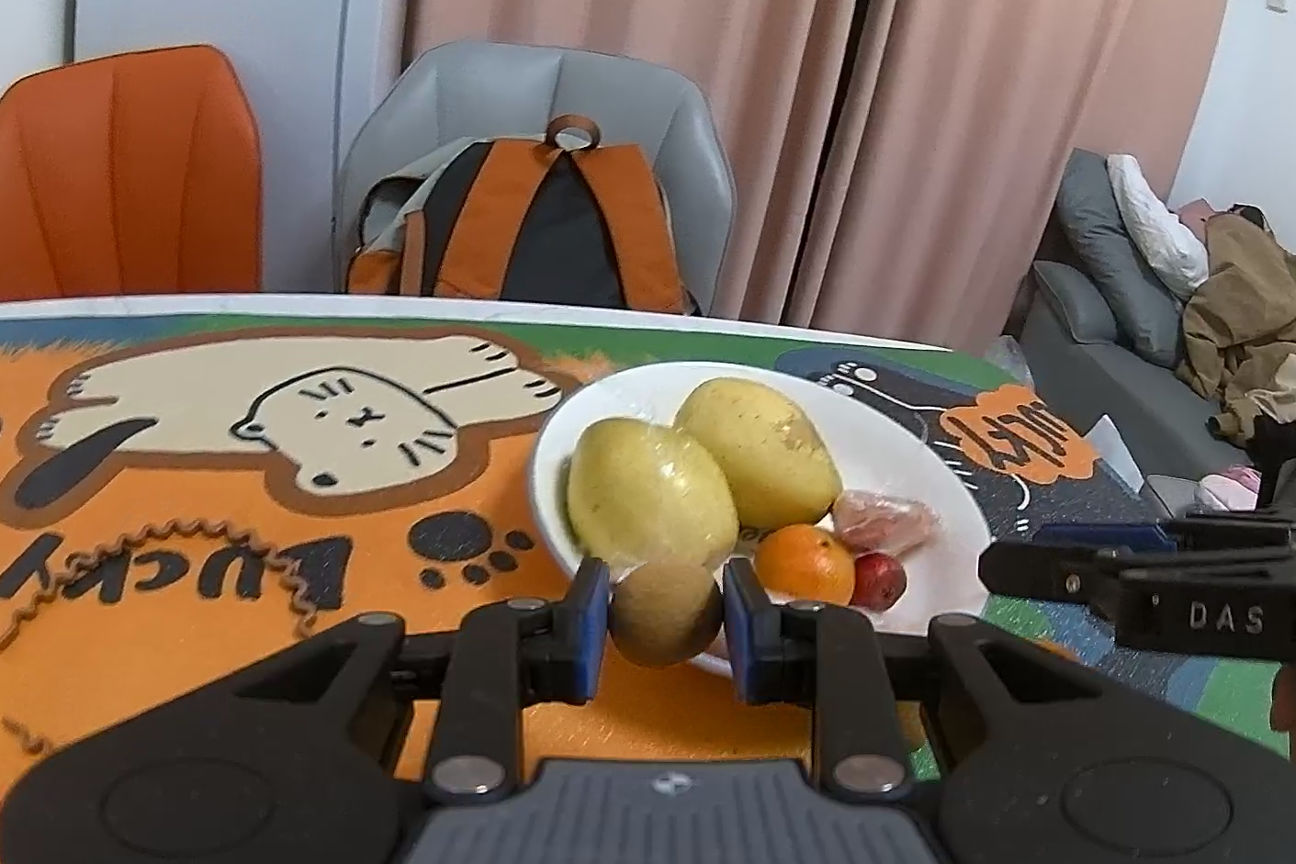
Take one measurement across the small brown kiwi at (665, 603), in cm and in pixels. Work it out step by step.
Actual size ~ 2.1 cm
Endpoints: (665, 563), (665, 666)
Size in pixels = 666 - 563 = 103 px
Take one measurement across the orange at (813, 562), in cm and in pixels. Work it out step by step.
Actual size ~ 3.9 cm
Endpoints: (755, 555), (855, 568)
Size in pixels = sqrt((855 - 755)**2 + (568 - 555)**2) = 101 px
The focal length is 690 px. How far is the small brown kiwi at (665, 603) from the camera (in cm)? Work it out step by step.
Depth = focal length * actual size / size in pixels = 690 * 2.1 / 103 = 14.1 cm
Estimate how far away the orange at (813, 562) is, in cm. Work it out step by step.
Depth = focal length * actual size / size in pixels = 690 * 3.9 / 101 = 26.6 cm
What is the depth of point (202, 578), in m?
0.224
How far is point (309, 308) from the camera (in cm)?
42.2
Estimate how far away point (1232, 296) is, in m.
1.486
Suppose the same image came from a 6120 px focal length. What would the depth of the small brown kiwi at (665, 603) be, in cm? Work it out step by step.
Depth = focal length * actual size / size in pixels = 6120 * 2.1 / 103 = 124.8 cm
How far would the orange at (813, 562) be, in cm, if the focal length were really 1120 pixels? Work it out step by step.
Depth = focal length * actual size / size in pixels = 1120 * 3.9 / 101 = 43.2 cm
